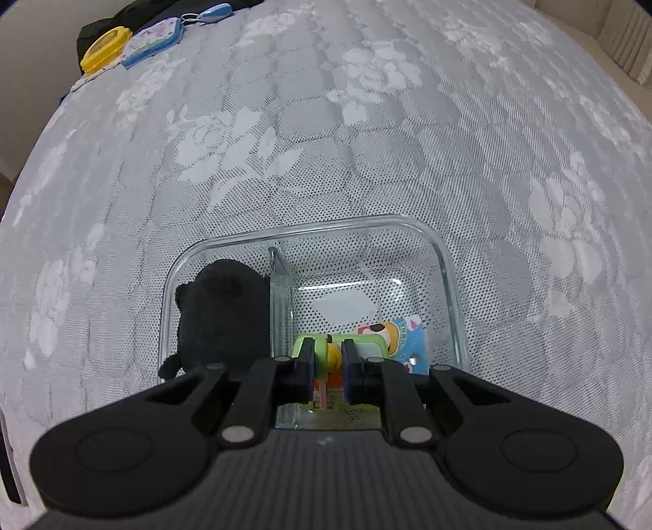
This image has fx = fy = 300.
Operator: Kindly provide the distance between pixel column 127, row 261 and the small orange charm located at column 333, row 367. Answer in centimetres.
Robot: ~25.3 centimetres
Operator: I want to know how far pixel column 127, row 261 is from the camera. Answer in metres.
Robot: ~0.264 metres
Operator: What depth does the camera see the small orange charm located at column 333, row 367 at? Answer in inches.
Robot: ~5.0 inches
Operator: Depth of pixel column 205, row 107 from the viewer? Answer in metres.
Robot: ~0.338 metres
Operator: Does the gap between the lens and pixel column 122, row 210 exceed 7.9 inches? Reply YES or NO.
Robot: YES
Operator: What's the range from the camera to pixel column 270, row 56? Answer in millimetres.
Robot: ~373 millimetres
